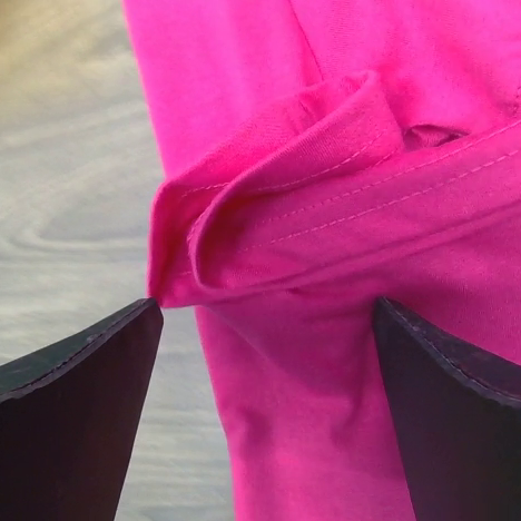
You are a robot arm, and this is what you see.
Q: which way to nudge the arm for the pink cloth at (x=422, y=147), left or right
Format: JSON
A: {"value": "right"}
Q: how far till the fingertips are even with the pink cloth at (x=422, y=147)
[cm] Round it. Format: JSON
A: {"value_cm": 3}
